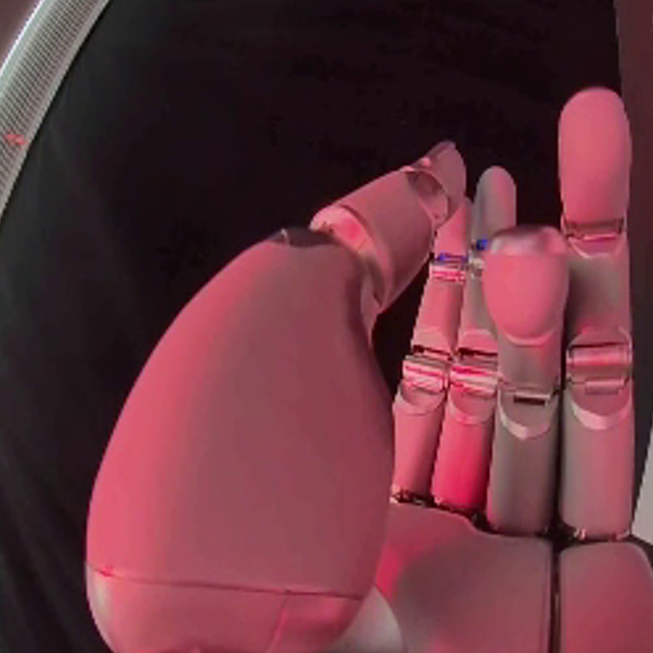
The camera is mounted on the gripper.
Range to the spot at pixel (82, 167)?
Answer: 88.2 centimeters
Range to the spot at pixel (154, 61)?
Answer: 86.9 centimeters
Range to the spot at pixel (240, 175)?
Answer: 71.3 centimeters
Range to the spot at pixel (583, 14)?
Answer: 56.2 centimeters
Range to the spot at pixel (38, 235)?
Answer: 90.3 centimeters
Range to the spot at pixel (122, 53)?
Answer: 92.8 centimeters
